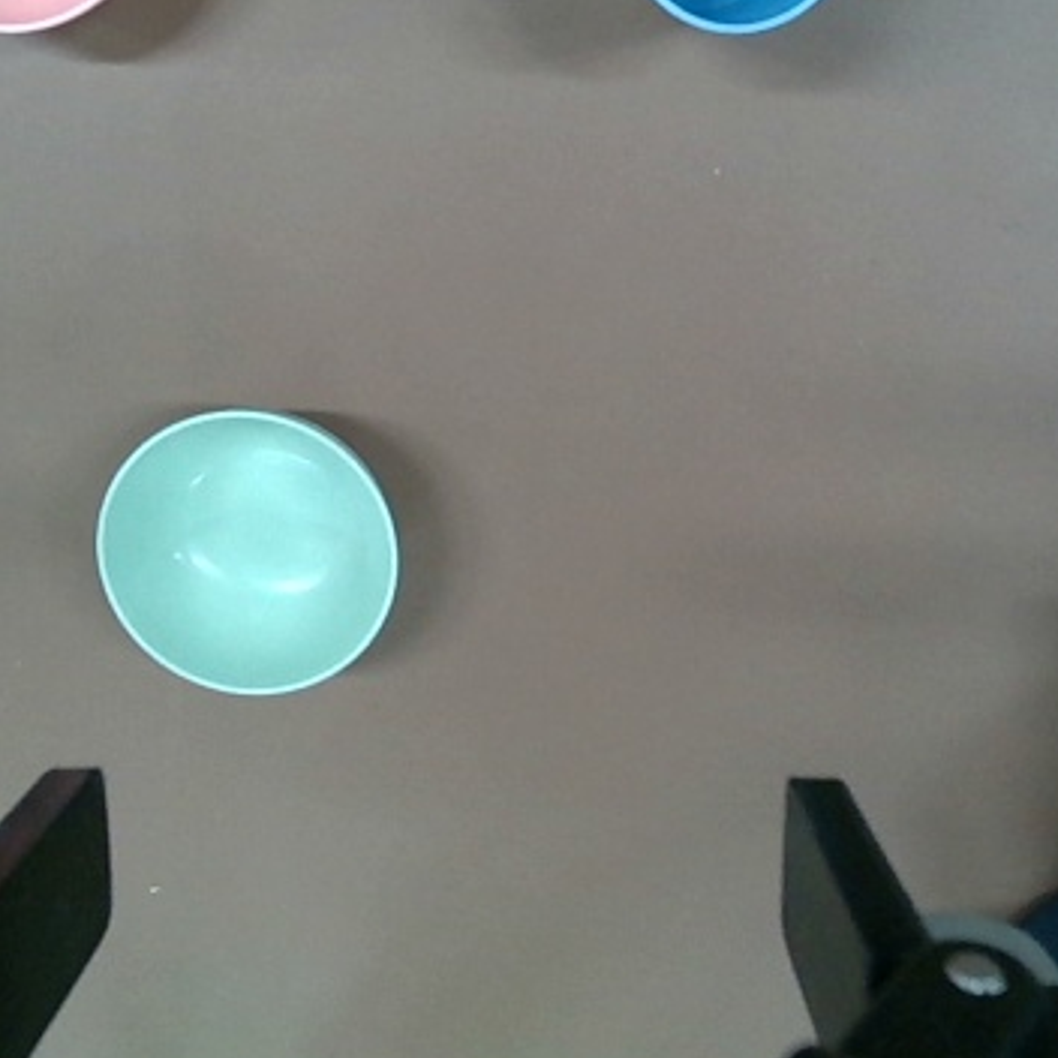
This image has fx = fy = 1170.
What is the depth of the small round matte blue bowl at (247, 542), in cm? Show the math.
Physical span ≈ 13.3 cm
Edge pixels: (97, 551), (395, 551)
Apparent span = 395 − 97 = 298 px
Distance = focal length × physical span / apparent span = 1170 × 13.3 / 298 = 52.2 cm
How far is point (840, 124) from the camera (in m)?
0.523
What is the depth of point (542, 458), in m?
0.562
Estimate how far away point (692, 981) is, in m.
0.629
